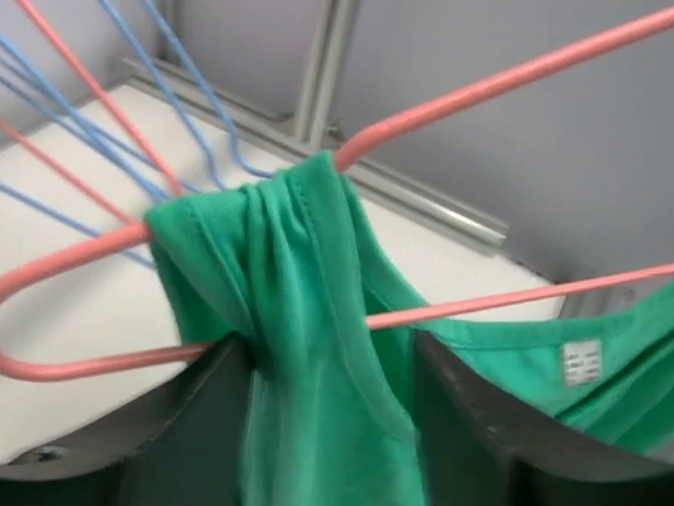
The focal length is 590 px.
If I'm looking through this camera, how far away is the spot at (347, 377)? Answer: I'd say 168 mm.
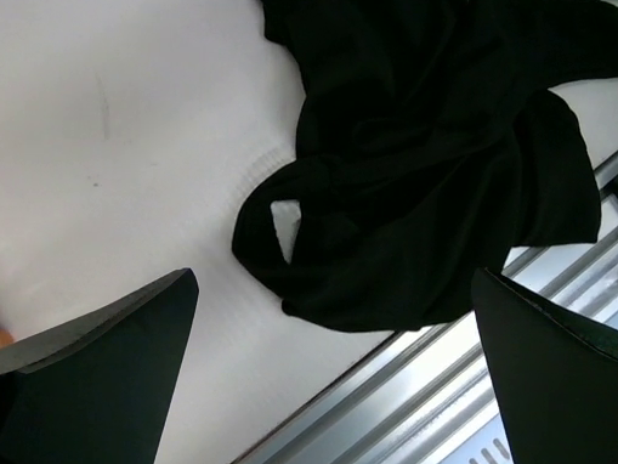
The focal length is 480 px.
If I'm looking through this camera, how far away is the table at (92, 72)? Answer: I'd say 319 mm.
